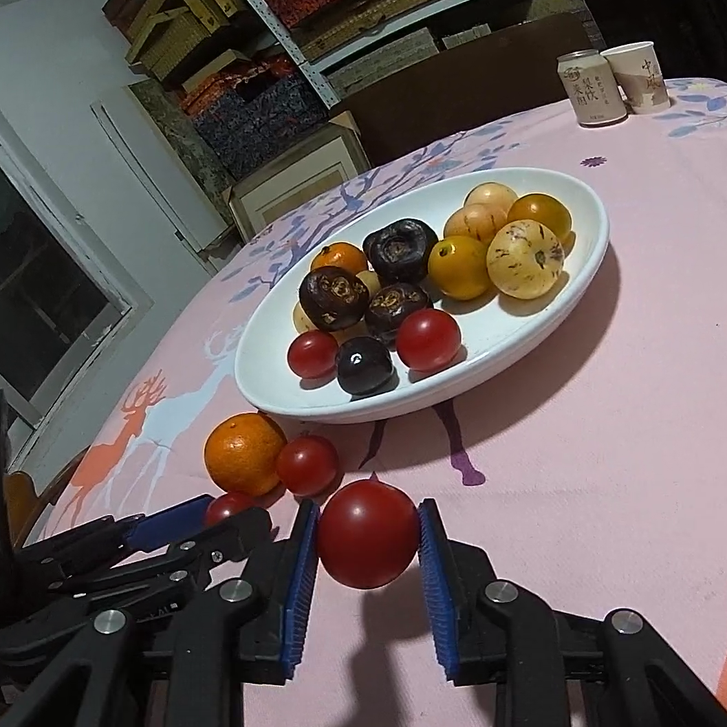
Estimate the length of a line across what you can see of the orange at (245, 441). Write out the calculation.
Real size ≈ 4.2 cm
Edge pixels: (237, 491), (250, 412)
Size in pixels = √((250 − 237)² + (491 − 412)²) = 80 px
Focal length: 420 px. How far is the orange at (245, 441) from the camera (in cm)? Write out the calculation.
Distance from the camera = focal length × real size ÷ size in pixels = 420 × 4.2 ÷ 80 = 22.1 cm
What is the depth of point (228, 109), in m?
1.355
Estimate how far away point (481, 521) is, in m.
0.152
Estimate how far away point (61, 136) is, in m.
1.006
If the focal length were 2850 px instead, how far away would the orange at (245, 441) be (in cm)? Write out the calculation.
Distance from the camera = focal length × real size ÷ size in pixels = 2850 × 4.2 ÷ 80 = 149.6 cm
